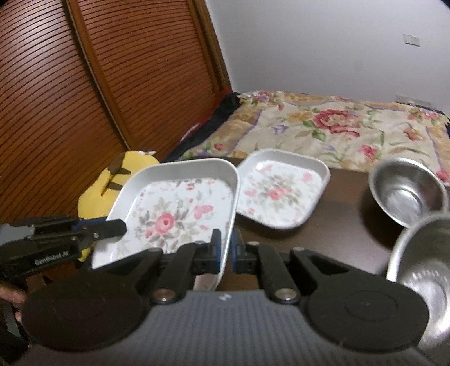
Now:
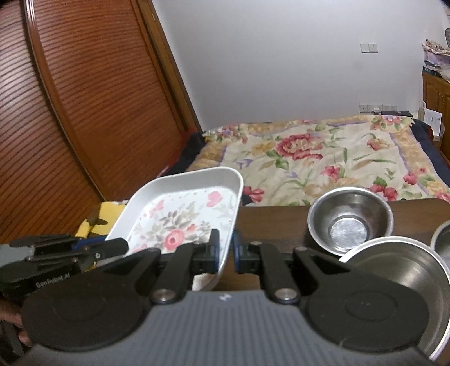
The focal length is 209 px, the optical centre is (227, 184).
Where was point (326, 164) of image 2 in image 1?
[364, 143]
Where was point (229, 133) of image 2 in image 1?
[265, 98]
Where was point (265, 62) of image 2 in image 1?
[306, 34]
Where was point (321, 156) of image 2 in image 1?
[358, 135]
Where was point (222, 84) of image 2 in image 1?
[259, 51]
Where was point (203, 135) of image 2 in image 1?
[238, 97]
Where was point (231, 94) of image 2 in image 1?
[268, 62]
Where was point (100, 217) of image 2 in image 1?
[122, 166]
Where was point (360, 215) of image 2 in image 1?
[414, 190]
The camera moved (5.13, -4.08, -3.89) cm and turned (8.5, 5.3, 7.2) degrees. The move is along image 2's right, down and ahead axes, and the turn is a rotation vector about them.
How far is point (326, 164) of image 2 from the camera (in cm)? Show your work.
Match in image 1: (364, 143)
Lens distortion: too large to triangulate
Depth ≈ 87.1 cm
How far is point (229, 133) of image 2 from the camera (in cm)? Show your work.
Match in image 1: (265, 98)
Lens distortion: too large to triangulate
Depth ≈ 136.2 cm
